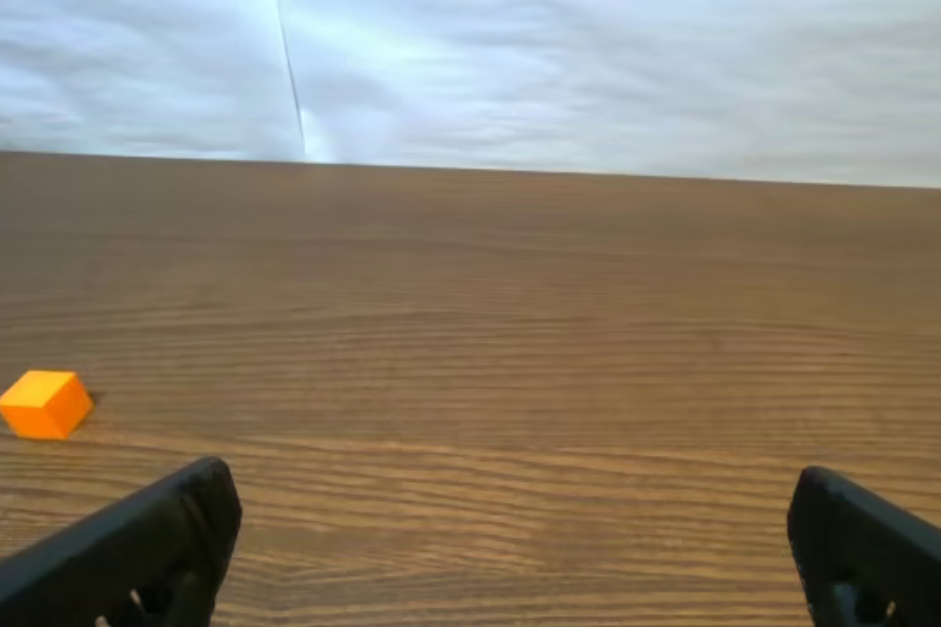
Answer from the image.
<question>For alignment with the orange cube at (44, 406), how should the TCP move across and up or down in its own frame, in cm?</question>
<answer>left by 25.0 and down by 10.9</answer>
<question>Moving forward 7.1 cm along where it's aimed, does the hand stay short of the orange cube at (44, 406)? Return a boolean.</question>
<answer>true</answer>
